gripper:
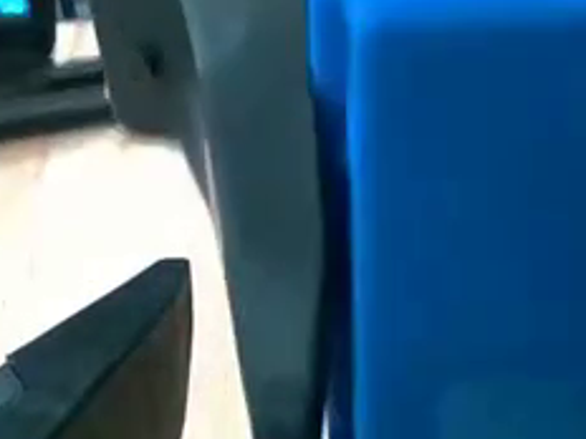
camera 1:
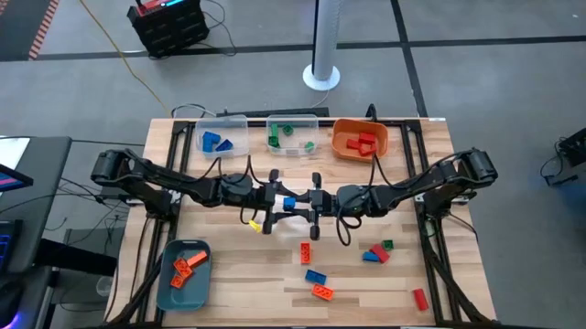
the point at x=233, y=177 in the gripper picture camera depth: 7.8 cm
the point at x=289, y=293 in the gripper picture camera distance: 7.6 cm
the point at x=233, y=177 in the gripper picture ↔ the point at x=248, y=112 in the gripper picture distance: 0.6 cm
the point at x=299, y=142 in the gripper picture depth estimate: 7.6 cm
